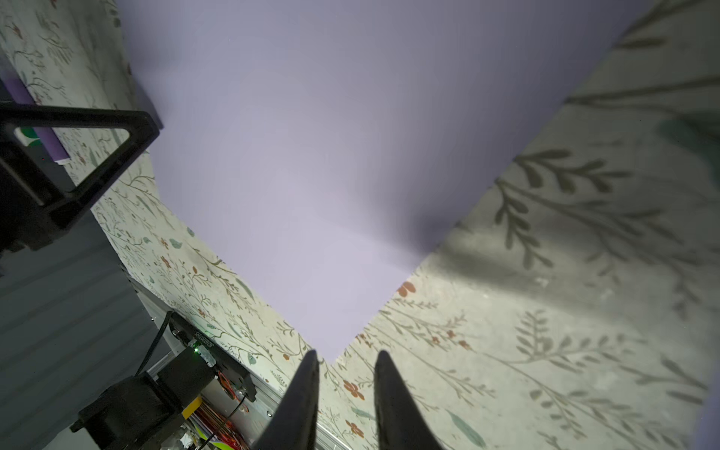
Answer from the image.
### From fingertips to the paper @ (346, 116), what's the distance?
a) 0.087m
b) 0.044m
a

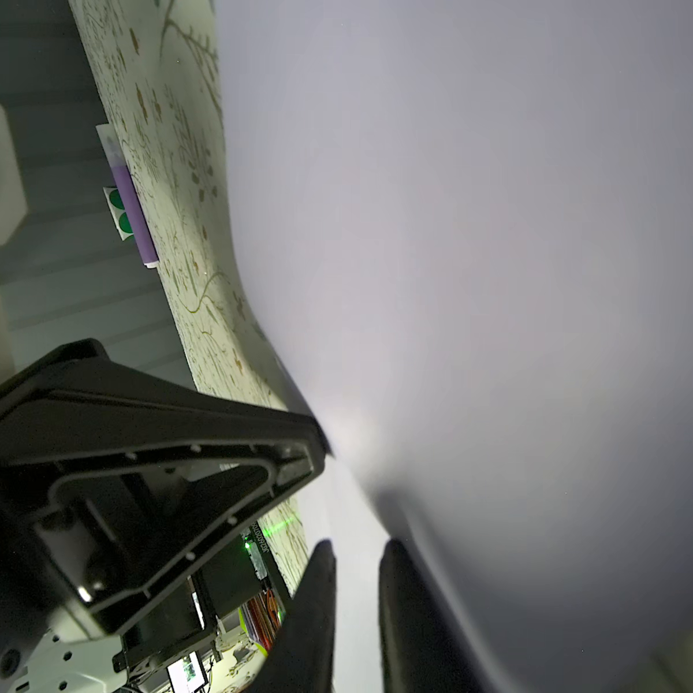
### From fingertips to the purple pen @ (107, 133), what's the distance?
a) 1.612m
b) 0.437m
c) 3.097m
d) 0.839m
b

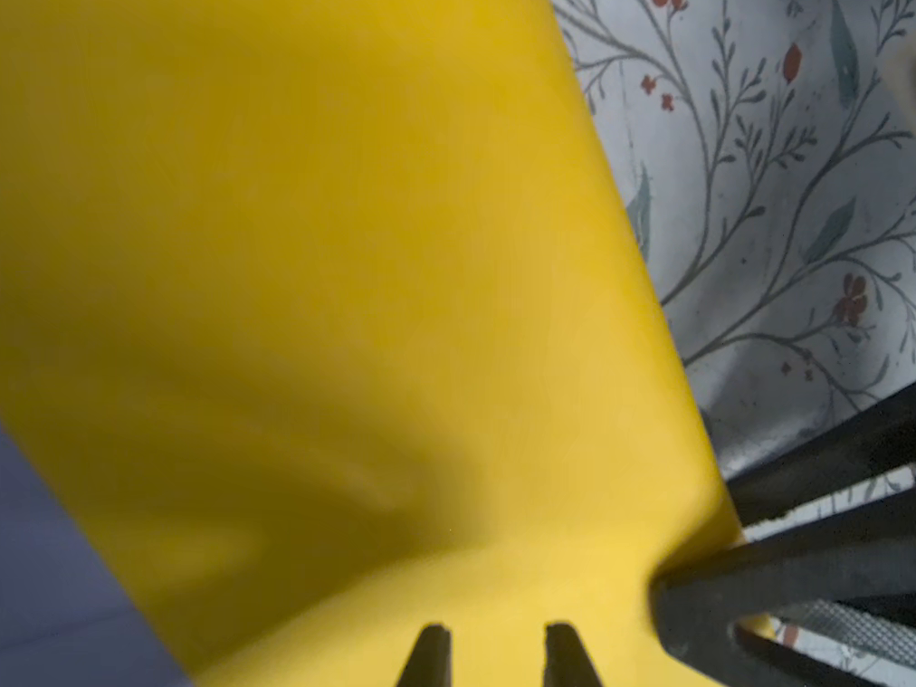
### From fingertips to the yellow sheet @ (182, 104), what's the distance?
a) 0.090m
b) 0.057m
a

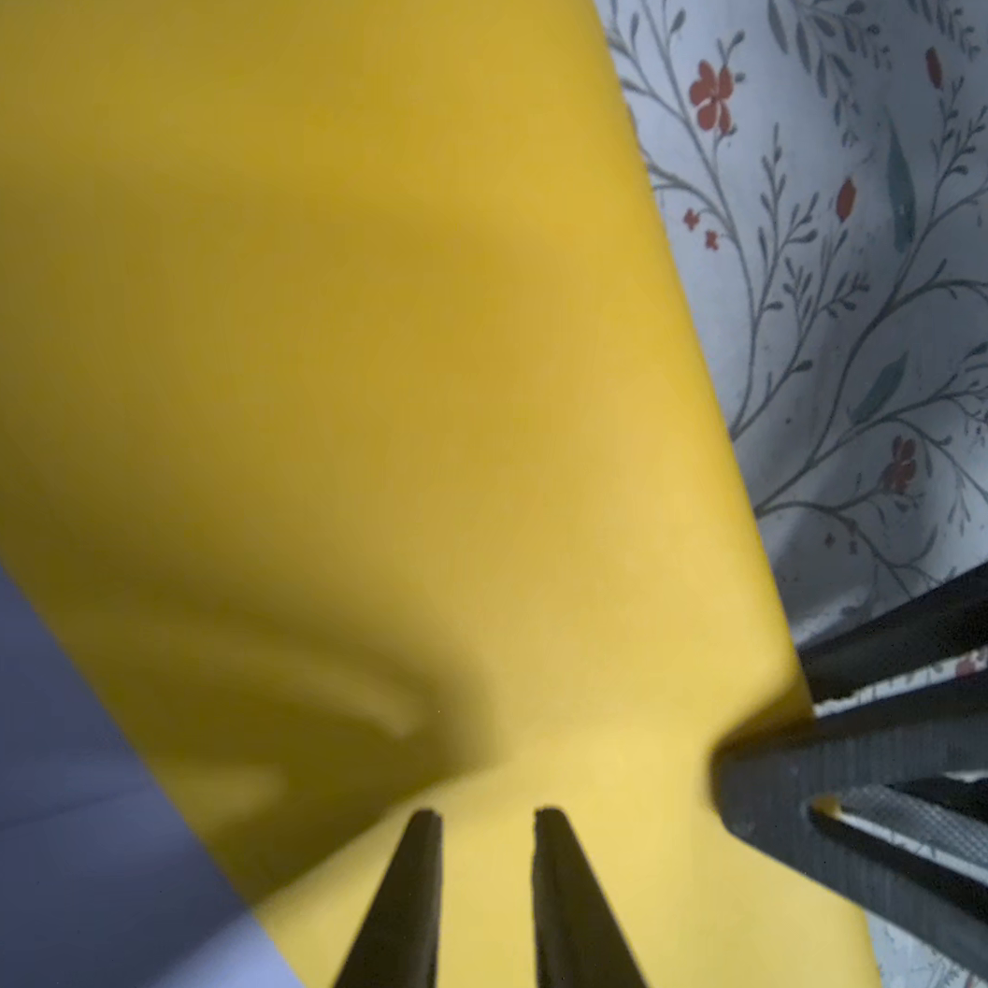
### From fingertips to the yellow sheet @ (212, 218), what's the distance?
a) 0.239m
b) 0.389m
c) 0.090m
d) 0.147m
c

